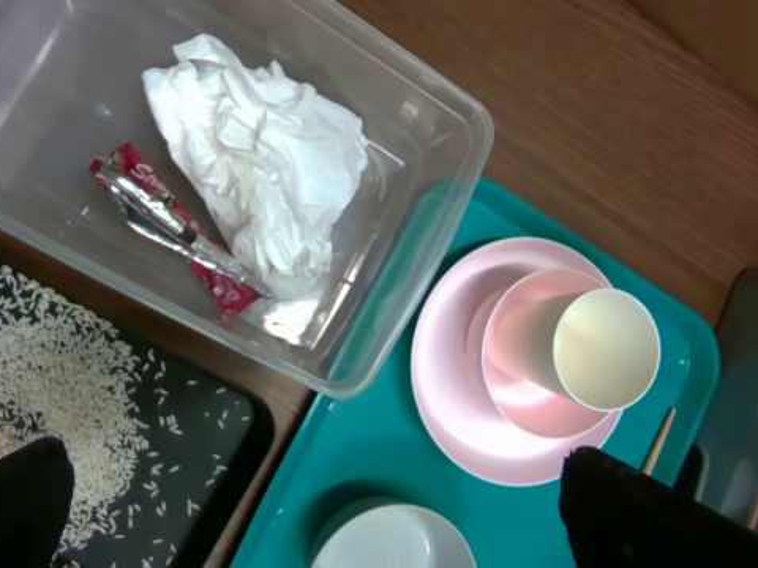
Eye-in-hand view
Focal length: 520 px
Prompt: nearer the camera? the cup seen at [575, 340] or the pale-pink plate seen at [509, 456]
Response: That's the cup.

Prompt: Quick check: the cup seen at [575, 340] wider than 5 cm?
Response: Yes.

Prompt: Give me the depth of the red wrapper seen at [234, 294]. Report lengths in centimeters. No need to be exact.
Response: I'd estimate 34 cm.

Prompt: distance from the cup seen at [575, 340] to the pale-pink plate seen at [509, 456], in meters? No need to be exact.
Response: Estimated: 0.12 m.

